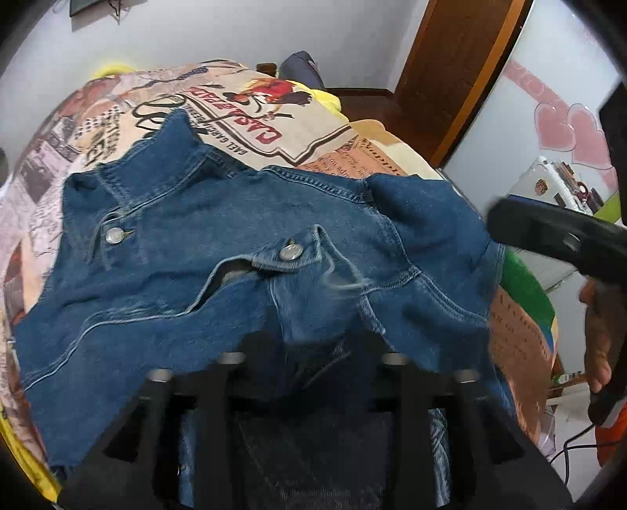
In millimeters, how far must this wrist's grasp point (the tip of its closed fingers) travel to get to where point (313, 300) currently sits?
44

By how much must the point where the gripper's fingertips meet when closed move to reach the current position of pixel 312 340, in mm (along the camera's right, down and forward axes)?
(-2, 25, 26)

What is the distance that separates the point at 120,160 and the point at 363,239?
277mm

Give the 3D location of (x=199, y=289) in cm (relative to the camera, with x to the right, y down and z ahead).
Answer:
(-9.1, 2.9, 17.1)

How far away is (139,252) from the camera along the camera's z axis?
0.562 feet

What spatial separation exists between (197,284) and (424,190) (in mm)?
244

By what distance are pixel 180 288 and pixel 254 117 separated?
283mm

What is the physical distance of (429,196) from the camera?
0.766 feet

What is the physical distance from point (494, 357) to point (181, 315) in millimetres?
287

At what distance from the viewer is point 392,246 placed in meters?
0.217

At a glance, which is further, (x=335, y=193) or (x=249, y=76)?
(x=249, y=76)

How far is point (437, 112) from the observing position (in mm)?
1478

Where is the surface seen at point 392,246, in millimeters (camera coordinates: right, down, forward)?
(72, -6, 217)

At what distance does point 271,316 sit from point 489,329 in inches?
7.36

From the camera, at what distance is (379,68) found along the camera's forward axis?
1.546m

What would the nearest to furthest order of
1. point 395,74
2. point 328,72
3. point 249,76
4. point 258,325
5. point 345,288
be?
point 258,325 < point 345,288 < point 249,76 < point 328,72 < point 395,74

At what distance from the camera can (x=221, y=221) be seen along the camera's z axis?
0.685 feet

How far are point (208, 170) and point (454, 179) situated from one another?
127.1cm

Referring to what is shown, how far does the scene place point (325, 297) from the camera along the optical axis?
6.97 inches

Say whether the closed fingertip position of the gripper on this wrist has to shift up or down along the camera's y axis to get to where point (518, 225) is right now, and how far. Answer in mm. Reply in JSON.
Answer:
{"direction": "up", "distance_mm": 45}

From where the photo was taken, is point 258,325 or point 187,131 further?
point 187,131

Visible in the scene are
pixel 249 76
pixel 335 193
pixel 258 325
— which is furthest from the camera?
pixel 249 76

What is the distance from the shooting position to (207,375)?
70 mm

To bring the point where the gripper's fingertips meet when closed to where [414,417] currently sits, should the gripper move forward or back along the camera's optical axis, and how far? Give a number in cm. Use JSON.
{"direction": "back", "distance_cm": 7.9}

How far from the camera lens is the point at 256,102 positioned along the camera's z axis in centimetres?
34.8

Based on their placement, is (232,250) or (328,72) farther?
(328,72)

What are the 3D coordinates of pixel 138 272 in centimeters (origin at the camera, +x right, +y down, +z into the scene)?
(-15.1, 1.6, 16.5)
